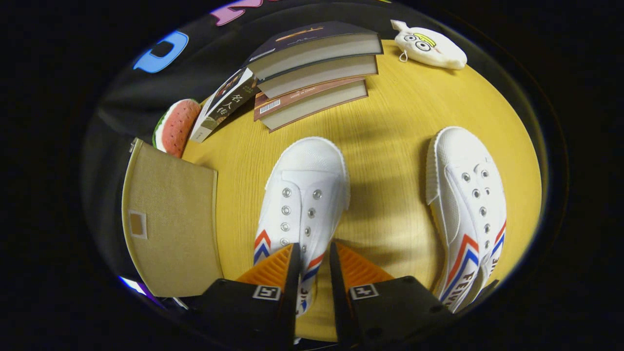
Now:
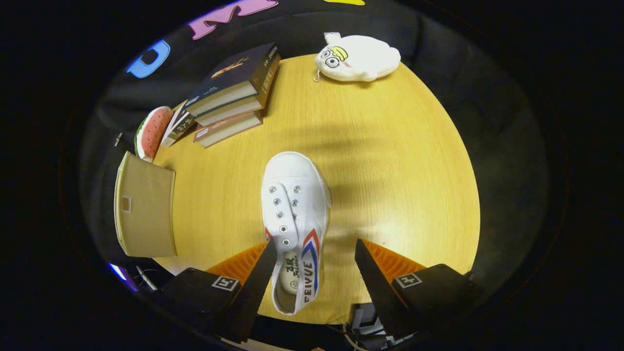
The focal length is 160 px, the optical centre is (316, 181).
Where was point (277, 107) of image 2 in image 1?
[378, 82]
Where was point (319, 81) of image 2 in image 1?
[408, 63]
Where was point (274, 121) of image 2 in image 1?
[384, 95]
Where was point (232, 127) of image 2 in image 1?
[324, 99]
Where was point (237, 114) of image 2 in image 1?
[336, 79]
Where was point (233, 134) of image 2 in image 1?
[322, 109]
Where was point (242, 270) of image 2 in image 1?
on the gripper
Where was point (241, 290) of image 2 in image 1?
on the gripper
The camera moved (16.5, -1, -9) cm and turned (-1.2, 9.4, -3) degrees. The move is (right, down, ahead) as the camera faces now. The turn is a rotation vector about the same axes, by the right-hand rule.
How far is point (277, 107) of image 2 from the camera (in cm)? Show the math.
Match in image 1: (378, 82)
Lens distortion: too large to triangulate
Estimated depth: about 31.0 cm
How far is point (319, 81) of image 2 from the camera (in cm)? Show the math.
Match in image 1: (408, 63)
Lens distortion: too large to triangulate
Estimated depth: about 31.6 cm
